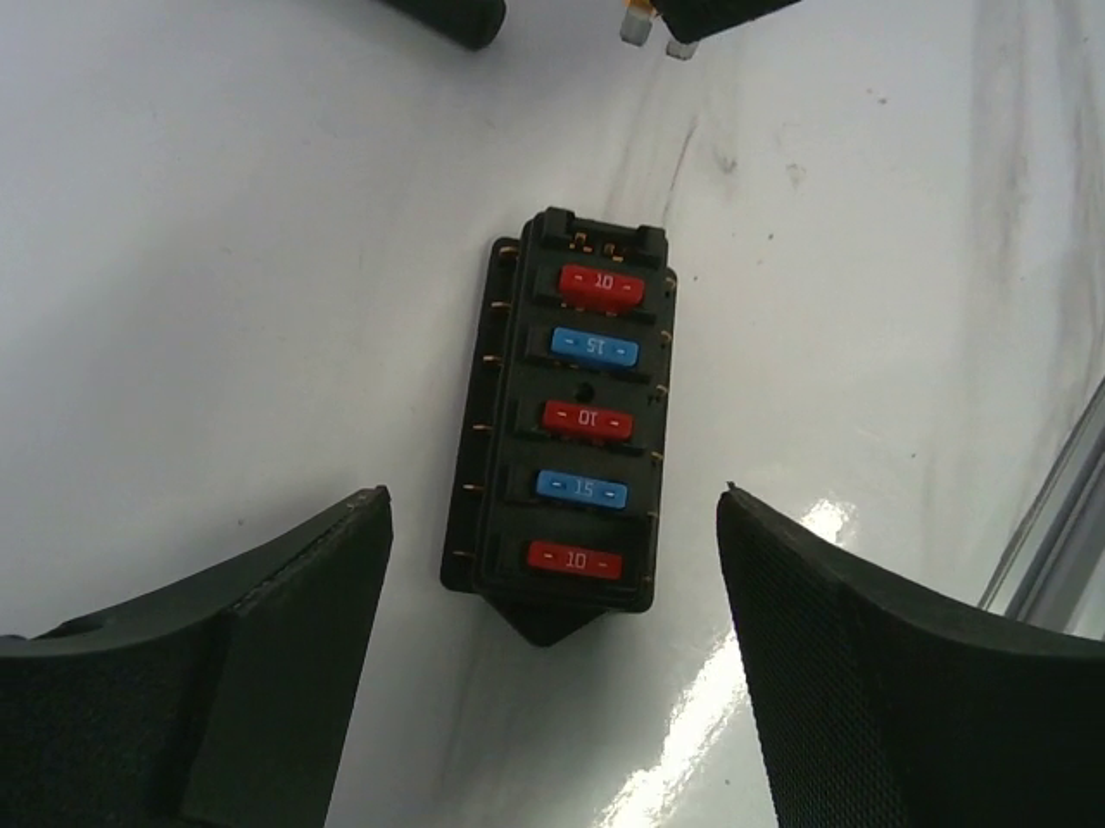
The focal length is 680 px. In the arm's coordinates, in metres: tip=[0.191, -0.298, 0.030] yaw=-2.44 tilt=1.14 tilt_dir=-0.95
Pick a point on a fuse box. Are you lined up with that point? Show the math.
Fuse box: pixel (567, 433)
Going straight down, the gripper lands at: (524, 497)
Error right in the picture: about 0.008 m
Error up in the picture: about 0.014 m
Picture right, in the arm's axes = (cos(yaw), sin(yaw)) = (cos(-2.44), sin(-2.44)) = (-0.764, -0.645)
Picture up, in the arm's axes = (-sin(yaw), cos(yaw)) = (0.645, -0.764)
Move = error right * picture right + error up * picture up = 0.008 * (-0.764, -0.645) + 0.014 * (0.645, -0.764) = (0.003, -0.016) m
Target = tip + move = (0.191, -0.298) + (0.003, -0.016) = (0.194, -0.314) m
Distance to move = sqrt(0.003^2 + (-0.016)^2) = 0.016 m
Lined up (within 0.02 m)? 0.016 < 0.02, so yes
